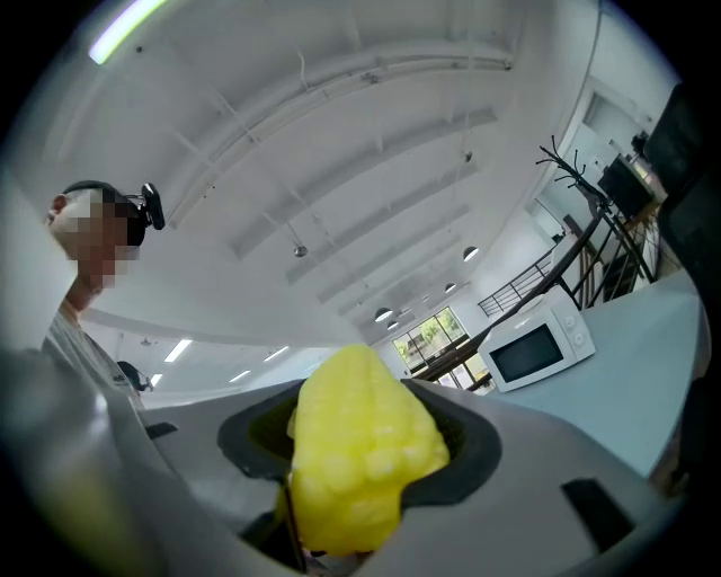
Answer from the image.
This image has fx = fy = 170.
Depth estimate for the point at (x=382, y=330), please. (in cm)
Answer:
About 797.0 cm from the camera.
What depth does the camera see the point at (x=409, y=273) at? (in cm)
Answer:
Depth: 577.1 cm.
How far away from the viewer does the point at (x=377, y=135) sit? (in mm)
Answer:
It's about 1866 mm away.
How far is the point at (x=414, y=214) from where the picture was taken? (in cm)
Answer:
Roughly 383.7 cm.
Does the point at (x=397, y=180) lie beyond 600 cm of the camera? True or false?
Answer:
False
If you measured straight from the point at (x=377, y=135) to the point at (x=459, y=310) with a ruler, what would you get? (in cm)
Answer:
I get 764.3 cm.
